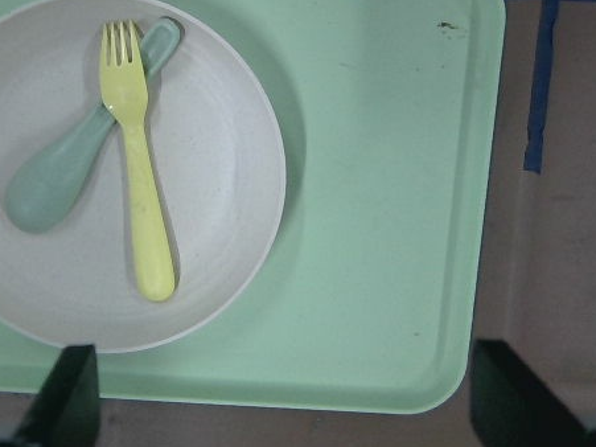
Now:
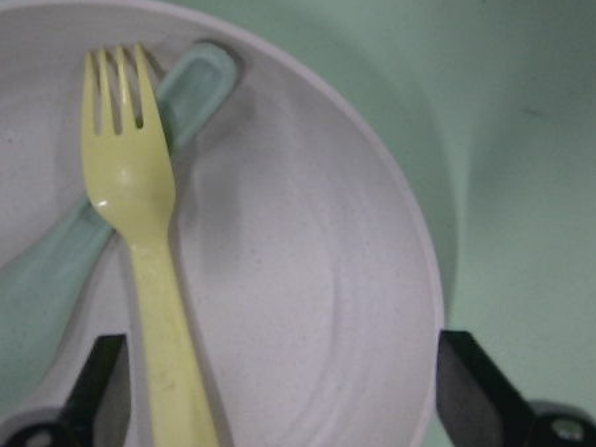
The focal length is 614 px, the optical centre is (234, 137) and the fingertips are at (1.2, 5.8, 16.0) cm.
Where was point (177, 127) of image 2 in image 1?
[150, 64]
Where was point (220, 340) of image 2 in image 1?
[171, 188]
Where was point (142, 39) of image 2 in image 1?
[132, 16]
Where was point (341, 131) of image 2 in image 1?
[235, 68]
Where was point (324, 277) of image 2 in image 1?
[230, 153]
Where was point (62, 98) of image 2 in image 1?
[89, 48]
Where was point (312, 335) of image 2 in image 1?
[223, 187]
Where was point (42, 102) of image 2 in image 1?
[79, 50]
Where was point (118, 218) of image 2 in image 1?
[117, 113]
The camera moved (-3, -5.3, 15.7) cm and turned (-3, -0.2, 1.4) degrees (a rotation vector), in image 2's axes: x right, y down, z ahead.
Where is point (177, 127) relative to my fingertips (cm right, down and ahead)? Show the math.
Same point in image 1: (150, 64)
Lens distortion: small
With the camera's turn undone = (150, 64) rotated by (3, 0.2, -1.4) degrees = (149, 33)
Shift in y = 33 - 127 = -94 px
Pixels from centre = 33 - 137 = -104 px
Depth = (focal length × move down - pixels from centre × move ahead) / shift = (614 × (-5.3) - (-104) × 15.7) / (-94) = (-3254.2 - (-1632.8)) / (-94) = -1621.4 / (-94) = 17.2 cm
Right of the camera = (x - centre x) × depth / focal length = (177 - 234) × 17.2 / 614 = -1.6 cm
Down from the camera = (y - centre y) × depth / focal length = (127 - 137) × 17.2 / 614 = -0.3 cm
Offset = (right, down, depth) - fingertips = (-1.6, -0.3, 17.2) - (1.2, 5.8, 16.0) = (-2.8, -6.1, 1.2) cm
Would closing now pinch that exact spot? no
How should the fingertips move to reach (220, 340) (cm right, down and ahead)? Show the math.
Same point in image 1: (171, 188)
Lens distortion: small
With the camera's turn undone = (171, 188) rotated by (3, 0.2, -1.4) degrees = (174, 157)
Shift in y = 157 - 340 = -183 px
Pixels from centre = 157 - 137 = 20 px
Depth = (focal length × move down - pixels from centre × move ahead) / shift = (614 × (-5.3) - 20 × 15.7) / (-183) = (-3254.2 - 314) / (-183) = -3568.2 / (-183) = 19.5 cm
Right of the camera = (x - centre x) × depth / focal length = (220 - 234) × 19.5 / 614 = -0.4 cm
Down from the camera = (y - centre y) × depth / focal length = (340 - 137) × 19.5 / 614 = 6.4 cm
Offset = (right, down, depth) - fingertips = (-0.4, 6.4, 19.5) - (1.2, 5.8, 16.0) = (-1.6, 0.6, 3.5) cm
Would closing now pinch that exact spot? no
